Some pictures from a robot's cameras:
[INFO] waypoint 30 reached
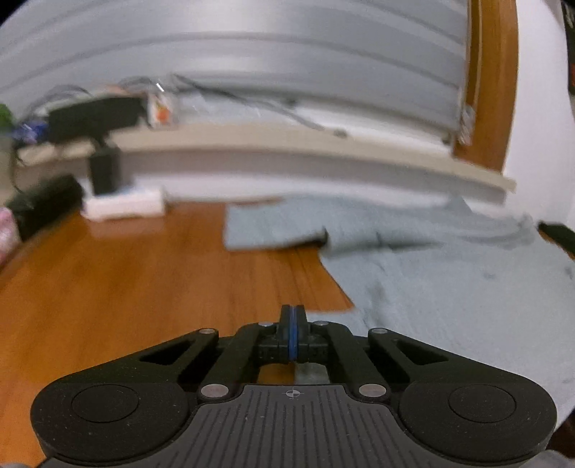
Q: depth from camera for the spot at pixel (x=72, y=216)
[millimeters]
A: 293 millimeters
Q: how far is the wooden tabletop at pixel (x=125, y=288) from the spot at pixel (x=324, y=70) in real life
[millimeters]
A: 445 millimeters
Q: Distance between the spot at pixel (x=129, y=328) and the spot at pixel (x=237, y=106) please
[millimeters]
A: 363 millimeters
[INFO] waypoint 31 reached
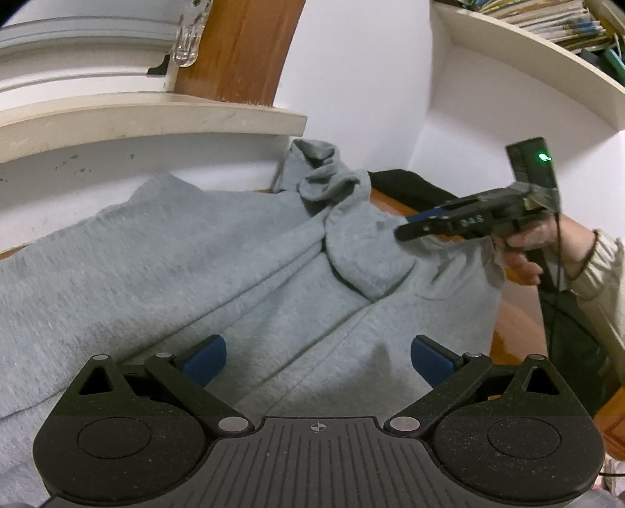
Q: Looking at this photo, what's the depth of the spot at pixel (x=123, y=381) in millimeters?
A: 68 millimeters
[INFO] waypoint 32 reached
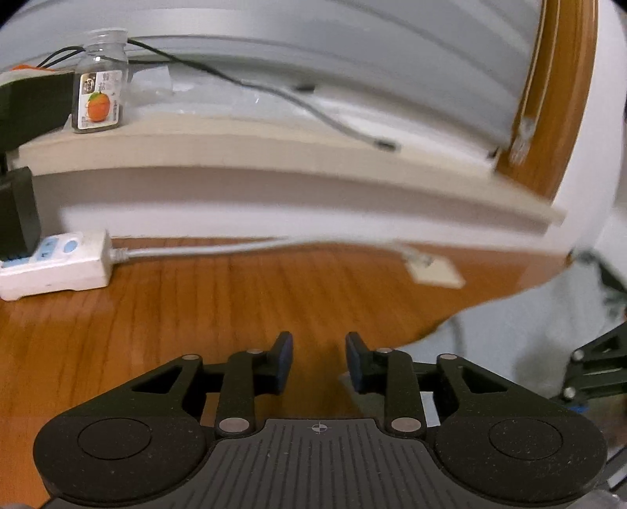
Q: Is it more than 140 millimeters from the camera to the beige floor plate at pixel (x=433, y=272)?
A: yes
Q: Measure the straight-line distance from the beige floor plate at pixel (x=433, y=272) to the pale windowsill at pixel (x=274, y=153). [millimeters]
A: 195 millimeters
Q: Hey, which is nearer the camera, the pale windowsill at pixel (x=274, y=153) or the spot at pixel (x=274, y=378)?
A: the spot at pixel (x=274, y=378)
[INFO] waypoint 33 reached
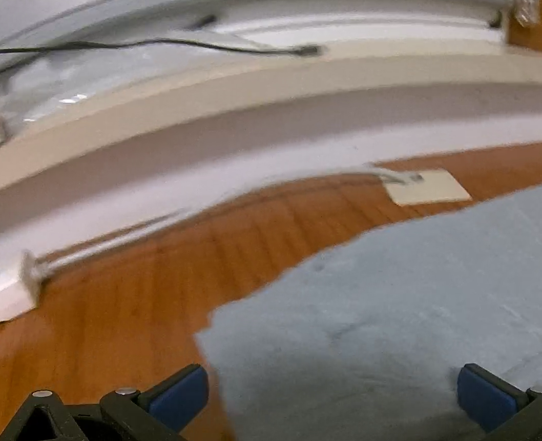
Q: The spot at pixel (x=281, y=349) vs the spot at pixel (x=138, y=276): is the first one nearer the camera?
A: yes
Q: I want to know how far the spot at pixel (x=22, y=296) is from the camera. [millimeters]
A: 236 millimeters
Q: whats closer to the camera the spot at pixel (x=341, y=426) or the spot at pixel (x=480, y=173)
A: the spot at pixel (x=341, y=426)
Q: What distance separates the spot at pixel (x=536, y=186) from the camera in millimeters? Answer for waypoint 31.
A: 223 millimeters
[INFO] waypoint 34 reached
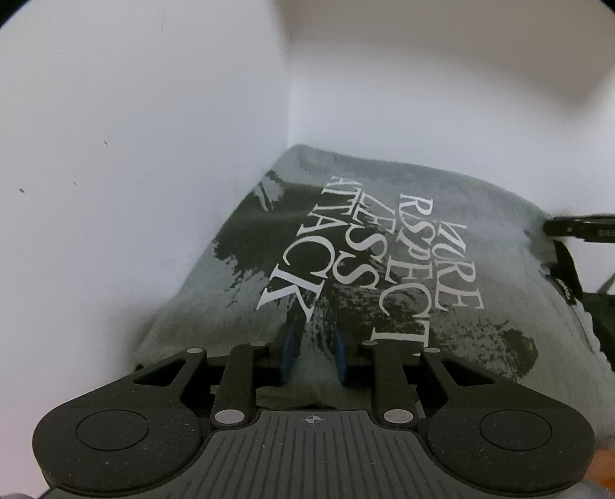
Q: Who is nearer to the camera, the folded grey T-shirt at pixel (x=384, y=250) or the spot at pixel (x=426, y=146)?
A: the folded grey T-shirt at pixel (x=384, y=250)
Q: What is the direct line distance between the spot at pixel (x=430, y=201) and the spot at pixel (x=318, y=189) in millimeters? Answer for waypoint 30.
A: 235 millimeters
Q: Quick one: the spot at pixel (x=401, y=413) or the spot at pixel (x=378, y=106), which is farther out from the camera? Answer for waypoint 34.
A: the spot at pixel (x=378, y=106)
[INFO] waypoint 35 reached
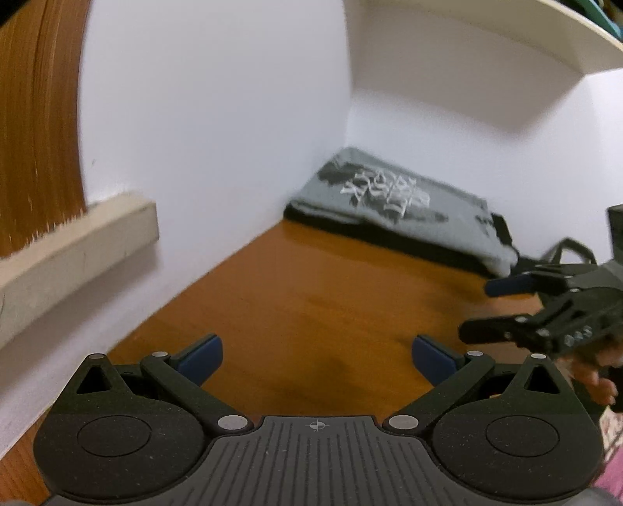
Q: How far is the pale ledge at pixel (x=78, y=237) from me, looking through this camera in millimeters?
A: 109 millimeters
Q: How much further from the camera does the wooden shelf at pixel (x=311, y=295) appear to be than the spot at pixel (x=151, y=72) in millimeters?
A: 146 millimeters
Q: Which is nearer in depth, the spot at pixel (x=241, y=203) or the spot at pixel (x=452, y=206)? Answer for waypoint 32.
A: the spot at pixel (x=241, y=203)
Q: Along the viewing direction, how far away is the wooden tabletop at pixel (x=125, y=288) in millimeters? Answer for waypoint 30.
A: 201 millimeters
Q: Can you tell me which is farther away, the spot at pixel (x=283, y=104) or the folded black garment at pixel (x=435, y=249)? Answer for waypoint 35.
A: the folded black garment at pixel (x=435, y=249)
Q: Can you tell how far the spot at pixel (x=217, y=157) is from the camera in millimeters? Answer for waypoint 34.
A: 205 millimeters
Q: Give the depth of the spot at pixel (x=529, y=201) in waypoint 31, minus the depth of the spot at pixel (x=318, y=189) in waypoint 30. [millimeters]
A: -213 millimeters
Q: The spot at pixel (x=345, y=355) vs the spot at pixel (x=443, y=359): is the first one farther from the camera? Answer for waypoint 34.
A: yes
